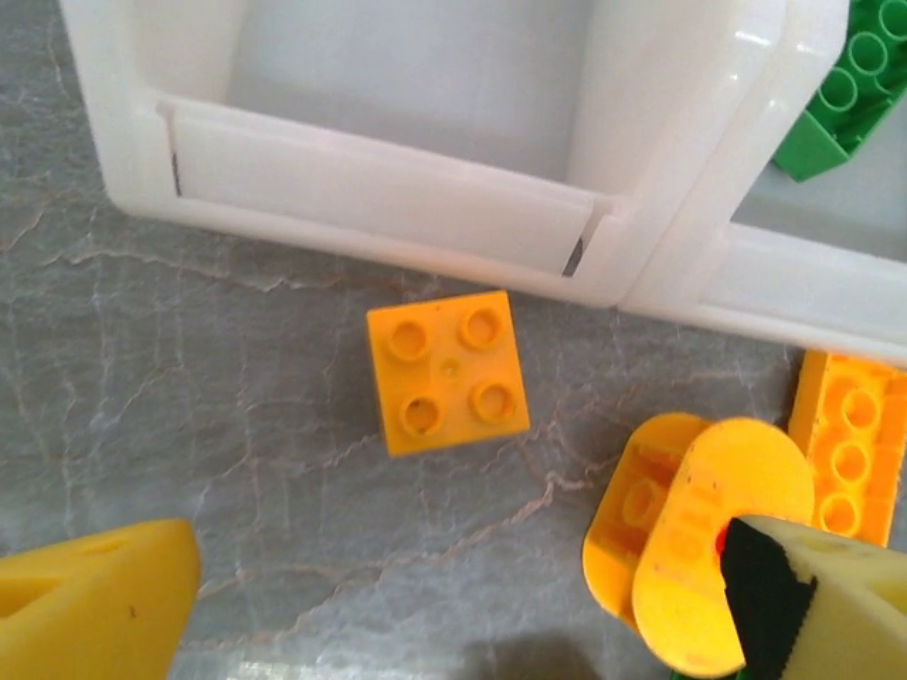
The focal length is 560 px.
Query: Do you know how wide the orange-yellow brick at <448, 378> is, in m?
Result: 0.031 m
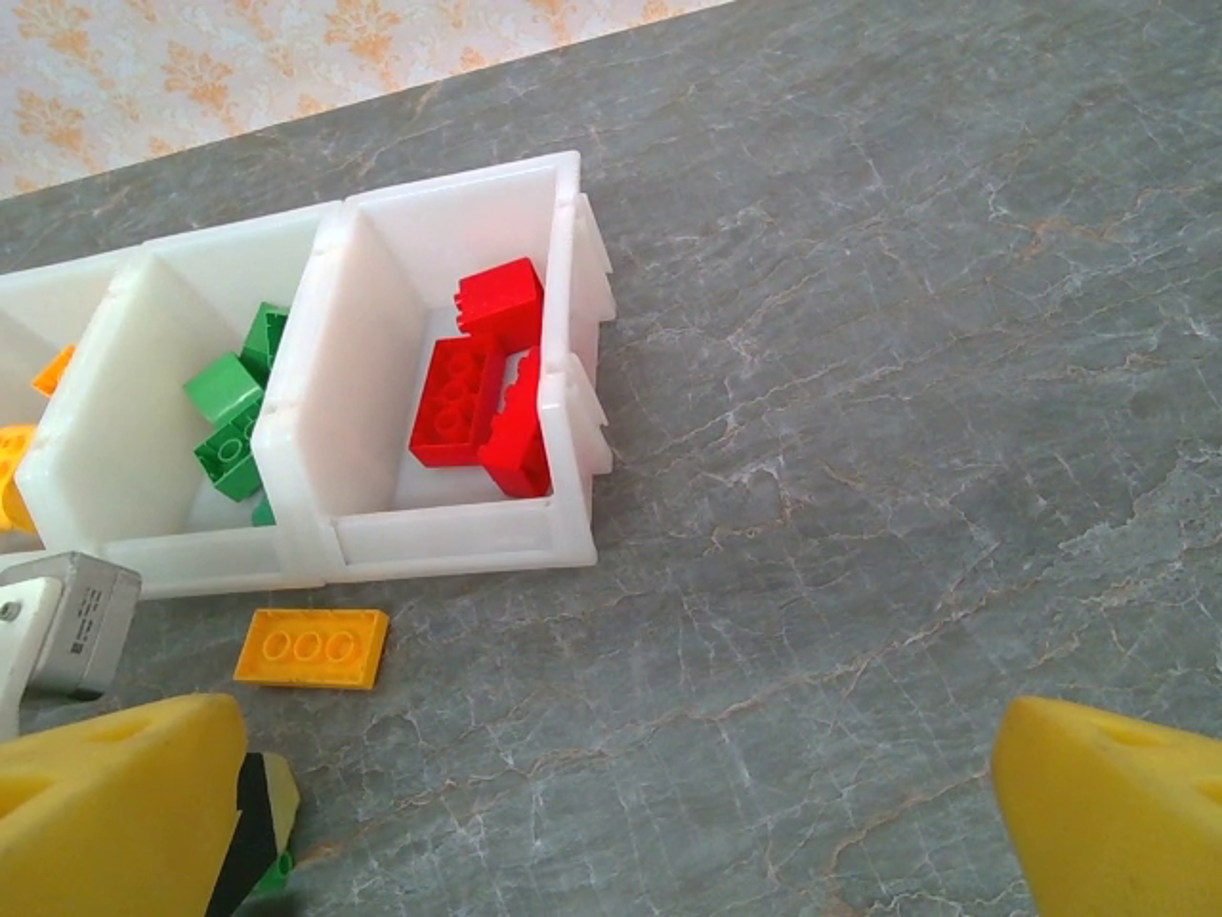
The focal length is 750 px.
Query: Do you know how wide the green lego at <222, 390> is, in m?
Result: 0.031 m
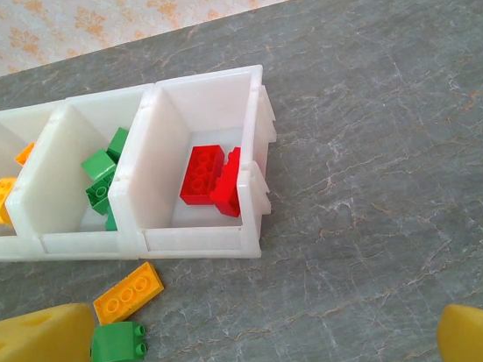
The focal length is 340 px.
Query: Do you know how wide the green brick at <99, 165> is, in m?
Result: 0.030 m
